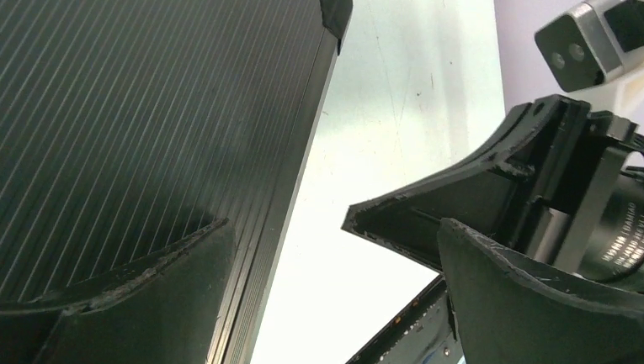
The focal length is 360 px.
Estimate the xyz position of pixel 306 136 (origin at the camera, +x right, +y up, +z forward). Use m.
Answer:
(-0.008, 0.023, 0.185)

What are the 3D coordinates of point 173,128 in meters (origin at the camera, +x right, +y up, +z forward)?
(-0.055, 0.020, 0.136)

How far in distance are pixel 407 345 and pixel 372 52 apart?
1.130 ft

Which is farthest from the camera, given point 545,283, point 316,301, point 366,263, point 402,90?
point 402,90

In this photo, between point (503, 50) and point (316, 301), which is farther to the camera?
point (503, 50)

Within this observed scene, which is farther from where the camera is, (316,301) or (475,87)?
(475,87)

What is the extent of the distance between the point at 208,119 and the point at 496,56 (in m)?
0.705

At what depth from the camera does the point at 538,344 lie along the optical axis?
74mm

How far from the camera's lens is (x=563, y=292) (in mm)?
71

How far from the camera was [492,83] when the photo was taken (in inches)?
26.33

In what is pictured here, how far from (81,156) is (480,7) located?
69.9 cm

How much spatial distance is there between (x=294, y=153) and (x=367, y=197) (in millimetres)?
213

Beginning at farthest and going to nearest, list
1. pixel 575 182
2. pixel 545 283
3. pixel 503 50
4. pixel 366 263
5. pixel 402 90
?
pixel 503 50 → pixel 402 90 → pixel 366 263 → pixel 575 182 → pixel 545 283

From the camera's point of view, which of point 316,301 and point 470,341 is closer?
point 470,341

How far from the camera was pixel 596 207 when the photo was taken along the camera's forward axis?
151mm

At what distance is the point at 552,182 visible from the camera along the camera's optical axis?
162mm

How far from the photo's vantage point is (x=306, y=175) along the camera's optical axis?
317 mm

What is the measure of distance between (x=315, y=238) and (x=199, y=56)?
0.209m

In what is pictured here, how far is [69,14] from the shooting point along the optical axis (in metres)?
0.113

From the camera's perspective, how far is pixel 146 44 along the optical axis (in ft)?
0.425

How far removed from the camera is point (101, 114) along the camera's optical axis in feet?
0.390

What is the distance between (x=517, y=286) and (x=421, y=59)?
43.9 centimetres

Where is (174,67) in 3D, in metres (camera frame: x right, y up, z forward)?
(-0.055, 0.043, 0.137)
